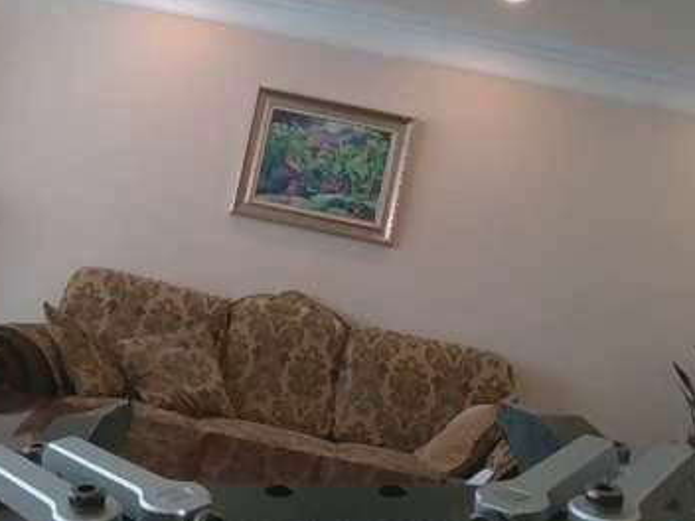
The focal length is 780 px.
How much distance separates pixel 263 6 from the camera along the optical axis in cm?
386.2

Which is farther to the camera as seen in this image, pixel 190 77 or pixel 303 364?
pixel 190 77

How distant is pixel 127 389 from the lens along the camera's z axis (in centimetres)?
295.8

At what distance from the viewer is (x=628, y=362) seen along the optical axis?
12.680 feet

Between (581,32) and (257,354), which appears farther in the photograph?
(581,32)

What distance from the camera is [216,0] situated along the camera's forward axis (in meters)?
3.849

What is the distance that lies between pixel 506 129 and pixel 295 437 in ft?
6.197

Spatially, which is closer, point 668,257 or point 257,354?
point 257,354

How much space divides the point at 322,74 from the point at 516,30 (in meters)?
0.984

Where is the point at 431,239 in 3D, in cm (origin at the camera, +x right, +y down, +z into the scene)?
(40.2, -10.4, 384.0)

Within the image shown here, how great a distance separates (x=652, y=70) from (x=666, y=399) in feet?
5.346

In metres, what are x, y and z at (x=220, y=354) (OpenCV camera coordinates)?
(-0.565, 0.413, 3.390)

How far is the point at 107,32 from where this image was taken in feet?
12.447

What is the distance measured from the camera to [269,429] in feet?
10.483

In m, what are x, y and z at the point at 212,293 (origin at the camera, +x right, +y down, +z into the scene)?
(-0.661, 0.157, 3.725)

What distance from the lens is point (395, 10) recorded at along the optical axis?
3889mm

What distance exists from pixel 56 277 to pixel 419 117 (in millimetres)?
1957

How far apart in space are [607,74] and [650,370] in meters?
1.480

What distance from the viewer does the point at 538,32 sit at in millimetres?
3861

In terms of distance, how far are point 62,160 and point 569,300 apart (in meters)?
2.584

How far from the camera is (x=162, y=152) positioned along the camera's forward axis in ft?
12.348
